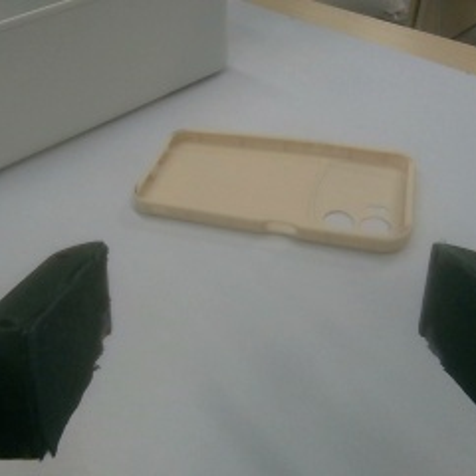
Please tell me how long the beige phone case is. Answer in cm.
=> 17.1 centimeters
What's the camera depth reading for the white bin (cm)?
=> 28.1 centimeters
